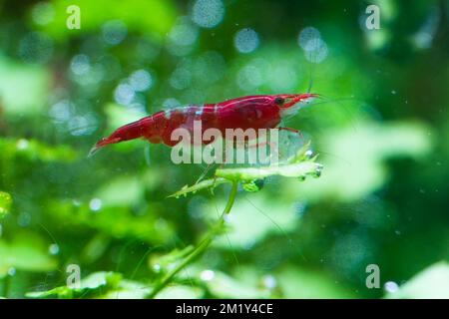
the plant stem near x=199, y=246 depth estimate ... 79 millimeters
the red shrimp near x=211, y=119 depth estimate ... 84 millimeters
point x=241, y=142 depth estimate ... 84 millimeters
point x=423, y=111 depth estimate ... 100 millimeters
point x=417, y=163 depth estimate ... 99 millimeters
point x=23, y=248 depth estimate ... 93 millimeters
